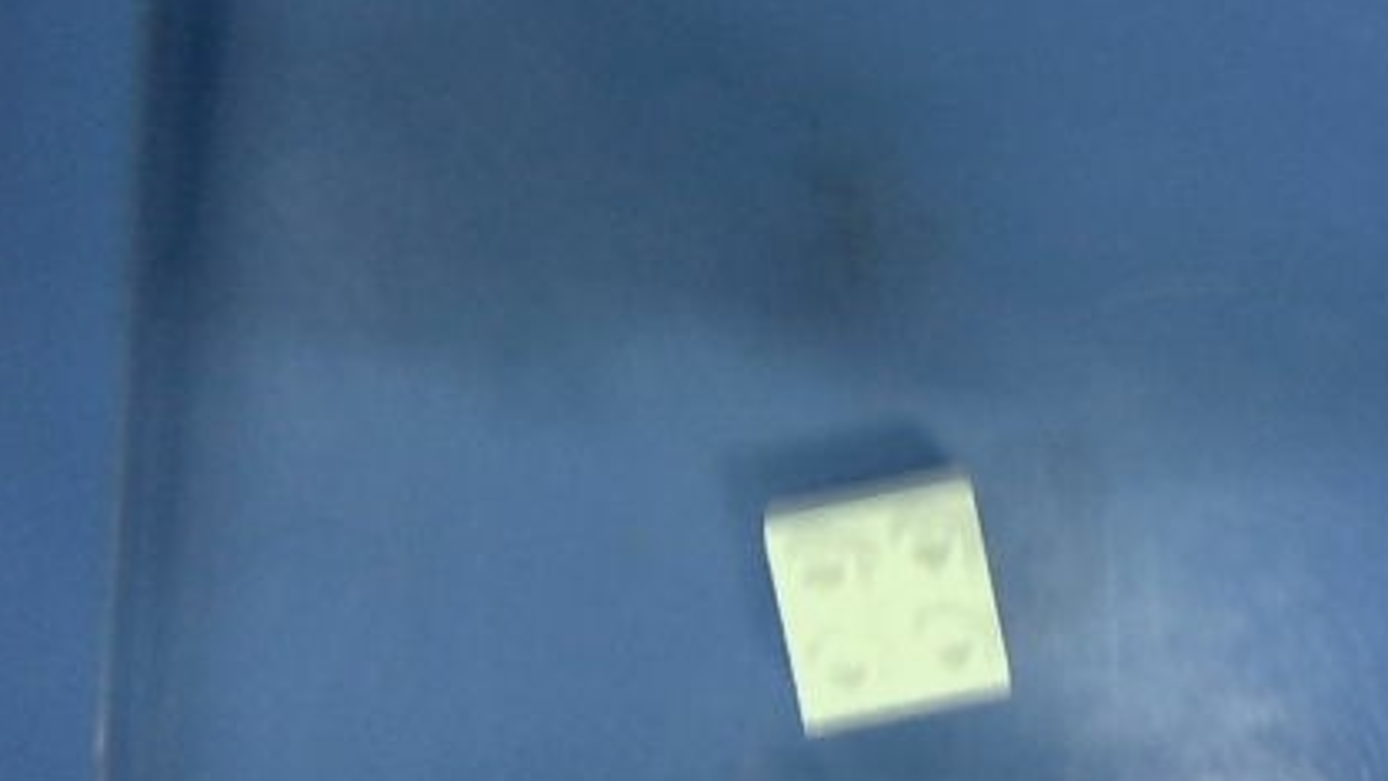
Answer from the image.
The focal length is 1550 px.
| the block at pixel (x=889, y=599) real width | 31 millimetres |
